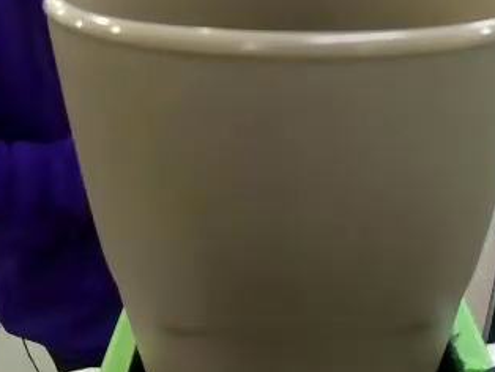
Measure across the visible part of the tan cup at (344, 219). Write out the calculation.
Actual size ~ 5.8 cm
Edges: (95, 219), (489, 219)
Size in the image = 489 - 95 = 394 px
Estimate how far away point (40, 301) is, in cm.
63.1
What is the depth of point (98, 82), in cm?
6.2
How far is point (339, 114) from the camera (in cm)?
5.8
